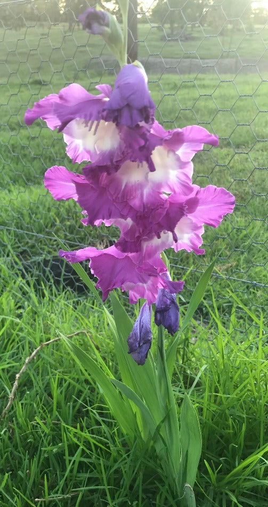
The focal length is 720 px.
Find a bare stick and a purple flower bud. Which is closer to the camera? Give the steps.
Bare stick: at (56, 497), depth: about 128.5 cm
Purple flower bud: at (130, 98), depth: about 82.6 cm
Compare the depths: 82.6 < 128.5
Closer: purple flower bud
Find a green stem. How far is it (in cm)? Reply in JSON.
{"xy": [125, 36], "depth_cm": 95.7}
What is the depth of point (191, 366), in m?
1.586
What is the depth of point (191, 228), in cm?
103.7
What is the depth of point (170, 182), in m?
0.926
